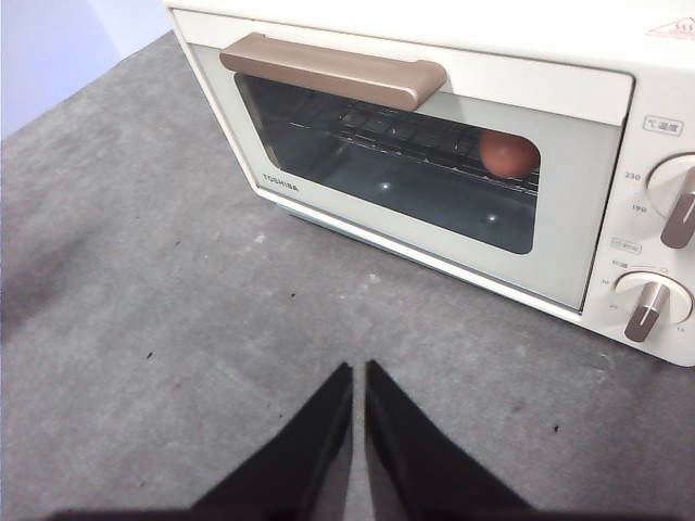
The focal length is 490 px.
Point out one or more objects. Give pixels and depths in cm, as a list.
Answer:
- oven [436, 141]: 42.9 cm

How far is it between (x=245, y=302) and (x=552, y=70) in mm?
292

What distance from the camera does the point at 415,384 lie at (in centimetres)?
33.2

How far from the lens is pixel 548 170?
0.240 metres

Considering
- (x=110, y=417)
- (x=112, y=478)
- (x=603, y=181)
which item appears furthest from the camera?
(x=110, y=417)

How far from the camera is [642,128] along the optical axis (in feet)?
0.638

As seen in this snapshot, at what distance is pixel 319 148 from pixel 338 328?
0.184m

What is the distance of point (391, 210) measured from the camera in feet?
1.159

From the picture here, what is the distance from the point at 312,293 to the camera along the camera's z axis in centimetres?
40.0

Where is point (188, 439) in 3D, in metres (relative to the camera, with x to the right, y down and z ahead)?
(-0.116, 0.124, 0.339)

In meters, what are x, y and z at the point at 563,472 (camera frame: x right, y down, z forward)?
(0.117, 0.122, 0.280)

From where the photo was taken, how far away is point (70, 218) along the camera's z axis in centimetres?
53.2

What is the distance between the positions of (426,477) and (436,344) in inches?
11.08

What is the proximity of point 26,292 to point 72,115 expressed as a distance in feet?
1.085

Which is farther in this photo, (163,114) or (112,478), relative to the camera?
(163,114)

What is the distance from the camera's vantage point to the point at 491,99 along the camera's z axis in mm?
228

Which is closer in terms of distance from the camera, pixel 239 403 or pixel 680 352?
pixel 680 352

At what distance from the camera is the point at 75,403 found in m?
0.376
